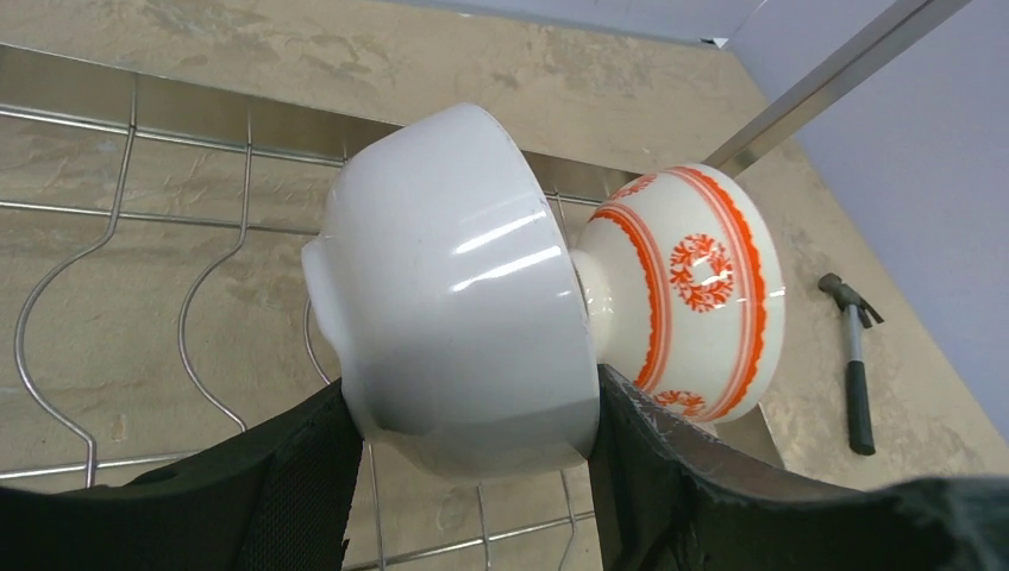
Which is further off, the orange-patterned bowl @ column 674, row 256 or the small hammer? -> the small hammer
how far the white bowl @ column 450, row 306 from the orange-patterned bowl @ column 674, row 256 -> ~10.5 cm
Planning a pinch grasp: is the white bowl @ column 450, row 306 narrower than the 10 cm finger gap? Reply YES or NO. -> YES
What's the end-to-end length of the white bowl @ column 450, row 306? -> ~8.3 cm
